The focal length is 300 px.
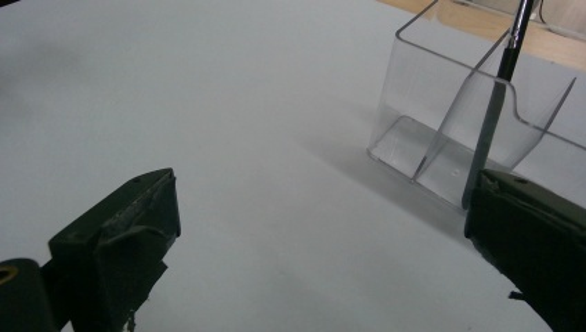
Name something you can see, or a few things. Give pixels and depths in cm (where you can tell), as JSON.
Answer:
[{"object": "clear box", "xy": [444, 132]}, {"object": "pen", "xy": [506, 62], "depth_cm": 16.7}]

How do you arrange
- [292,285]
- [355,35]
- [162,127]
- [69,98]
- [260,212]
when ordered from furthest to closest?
[355,35] > [69,98] > [162,127] > [260,212] > [292,285]

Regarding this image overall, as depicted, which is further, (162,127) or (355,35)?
(355,35)

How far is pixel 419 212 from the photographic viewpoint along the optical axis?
209 millimetres

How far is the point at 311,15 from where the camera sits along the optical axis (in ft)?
1.201

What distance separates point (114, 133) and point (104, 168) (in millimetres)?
38

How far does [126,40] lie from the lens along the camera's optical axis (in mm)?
350

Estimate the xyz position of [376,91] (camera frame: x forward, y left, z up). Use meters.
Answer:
(0.283, -0.079, 0.069)

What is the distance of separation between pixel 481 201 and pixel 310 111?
7.89 inches

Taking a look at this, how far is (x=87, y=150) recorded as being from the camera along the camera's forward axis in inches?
10.00

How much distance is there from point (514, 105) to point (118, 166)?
0.267 m

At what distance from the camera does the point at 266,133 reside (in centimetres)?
25.7

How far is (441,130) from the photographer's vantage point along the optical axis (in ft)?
0.579

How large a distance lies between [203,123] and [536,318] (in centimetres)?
26.8

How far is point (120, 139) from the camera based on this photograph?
0.853ft

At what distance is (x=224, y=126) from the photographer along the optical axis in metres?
0.264

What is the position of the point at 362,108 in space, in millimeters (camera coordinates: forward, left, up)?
(270, -63, 51)

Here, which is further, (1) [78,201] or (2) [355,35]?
(2) [355,35]
